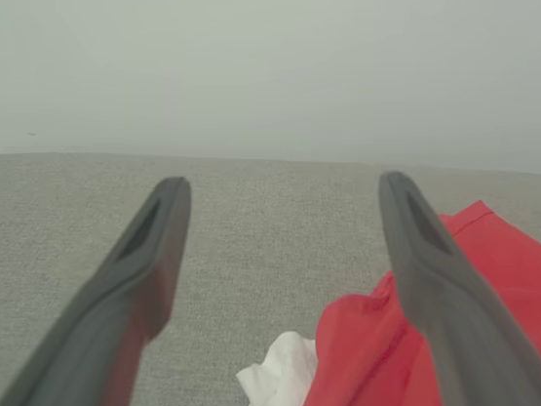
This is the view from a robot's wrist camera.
Report the depth value at the sleeve seen at column 272, row 394. I need it in centimetres. Answer in JSON. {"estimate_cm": 24.2}
Is the spot at column 73, row 178 nearer than 96 centimeters to the camera or not? Answer in JSON. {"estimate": true}
the depth at the spot at column 102, row 304 in centimetres? Answer in JSON. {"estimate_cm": 7.5}
Tell me the distance between the camera and the spot at column 461, row 355. I need it in centimetres. Answer in JSON. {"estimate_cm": 6.7}
Tell me how far into the scene the spot at column 171, row 43 sits, measured from the camera. I need it in centimetres. Answer in JSON. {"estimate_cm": 61.3}
Depth to the spot at column 296, row 95, please. I need it in centimetres. Answer in JSON. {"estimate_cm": 63.5}
Say how far the sleeve seen at column 272, row 394 is from the spot at column 296, row 95. I need it in centimetres. Answer in JSON. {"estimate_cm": 46.1}
